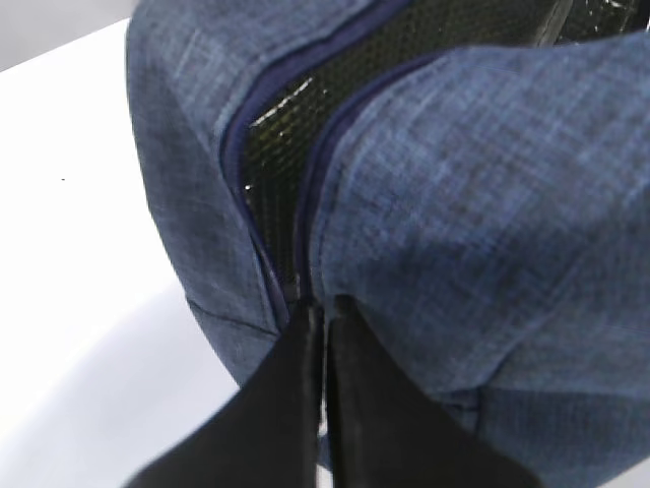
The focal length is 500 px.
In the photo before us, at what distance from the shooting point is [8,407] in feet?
0.864

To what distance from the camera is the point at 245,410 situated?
7.5 centimetres

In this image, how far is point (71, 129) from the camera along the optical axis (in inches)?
18.74

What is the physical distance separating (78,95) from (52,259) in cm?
25.4

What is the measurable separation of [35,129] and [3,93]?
0.123 m

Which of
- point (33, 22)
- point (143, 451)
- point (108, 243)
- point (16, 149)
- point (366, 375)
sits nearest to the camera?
point (366, 375)

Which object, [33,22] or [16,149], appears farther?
[33,22]

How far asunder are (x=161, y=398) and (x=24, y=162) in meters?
0.305

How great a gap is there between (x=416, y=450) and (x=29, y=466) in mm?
246

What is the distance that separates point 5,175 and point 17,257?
0.400 feet

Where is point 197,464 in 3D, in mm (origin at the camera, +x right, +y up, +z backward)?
(-16, -29, -60)

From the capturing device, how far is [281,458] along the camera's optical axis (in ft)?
0.201

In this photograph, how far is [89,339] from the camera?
0.287 meters

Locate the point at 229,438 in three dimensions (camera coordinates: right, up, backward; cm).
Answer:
(-1.3, -2.8, -6.7)

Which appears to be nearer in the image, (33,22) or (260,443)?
(260,443)

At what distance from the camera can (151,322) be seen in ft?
0.946

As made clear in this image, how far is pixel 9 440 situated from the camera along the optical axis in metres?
0.249

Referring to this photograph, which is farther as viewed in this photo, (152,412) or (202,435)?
(152,412)

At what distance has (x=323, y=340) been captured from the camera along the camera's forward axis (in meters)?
0.102

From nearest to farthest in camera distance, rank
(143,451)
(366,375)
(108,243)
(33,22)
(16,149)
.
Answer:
(366,375) < (143,451) < (108,243) < (16,149) < (33,22)

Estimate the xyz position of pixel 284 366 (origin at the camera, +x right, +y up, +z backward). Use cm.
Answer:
(-0.7, -2.5, -8.7)

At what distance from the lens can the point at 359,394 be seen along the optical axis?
7.9 cm
